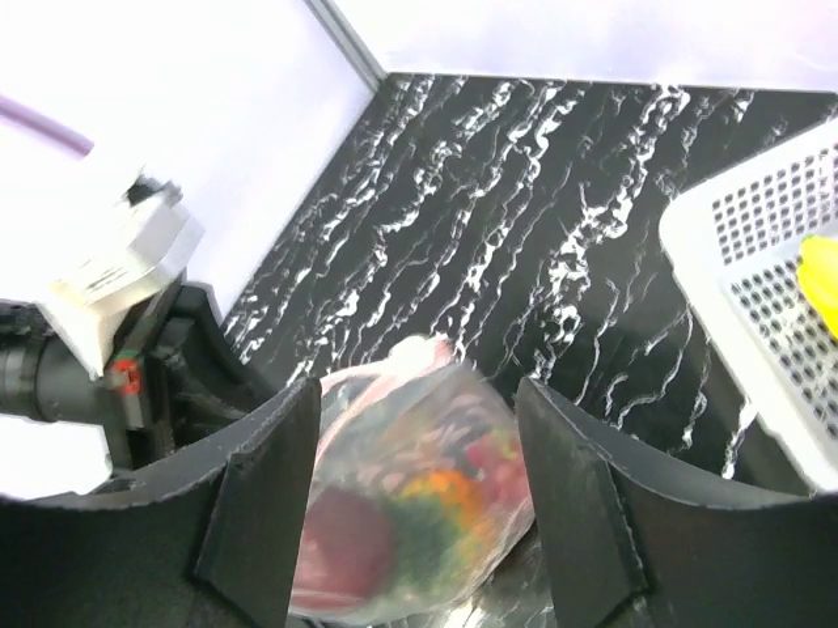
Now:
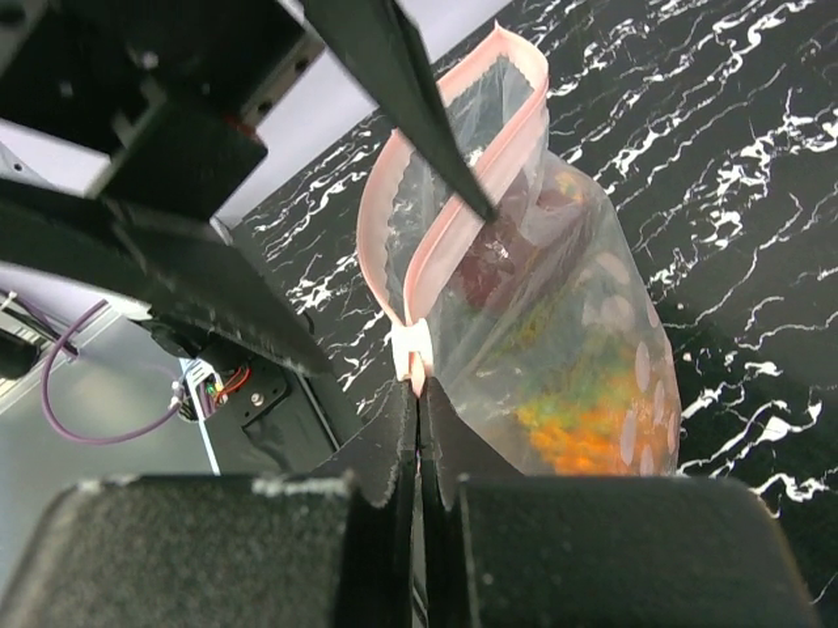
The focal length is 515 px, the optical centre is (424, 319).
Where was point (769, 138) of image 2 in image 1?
[578, 232]
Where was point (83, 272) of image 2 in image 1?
moved
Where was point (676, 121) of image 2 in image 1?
[505, 231]
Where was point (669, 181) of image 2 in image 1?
[515, 289]
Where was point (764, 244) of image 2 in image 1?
[600, 330]
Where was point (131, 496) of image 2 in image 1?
on the gripper
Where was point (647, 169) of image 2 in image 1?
[494, 282]
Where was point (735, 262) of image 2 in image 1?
[586, 350]
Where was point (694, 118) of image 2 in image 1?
[518, 225]
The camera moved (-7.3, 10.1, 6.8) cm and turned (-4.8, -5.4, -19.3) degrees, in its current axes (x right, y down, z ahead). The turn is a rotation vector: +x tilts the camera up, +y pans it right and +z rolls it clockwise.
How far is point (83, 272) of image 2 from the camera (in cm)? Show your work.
Same point in image 1: it moved, so can't triangulate
Depth ≈ 14.5 cm
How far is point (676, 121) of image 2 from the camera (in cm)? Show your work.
Same point in image 1: (505, 231)
Lens distortion: small
Corrected for the turn = (505, 231) rotated by (4.8, 5.4, 19.3) degrees = (590, 226)
Disparity in y = 226 - 121 = 105 px
Pixels from centre = 226 - 319 = -93 px
Depth = (focal length · move down - pixels from centre · move ahead) / disparity = (515 · 10.1 - (-93) · 6.8) / 105 = (5201.5 - (-632.4)) / 105 = 5833.9 / 105 = 55.6 cm
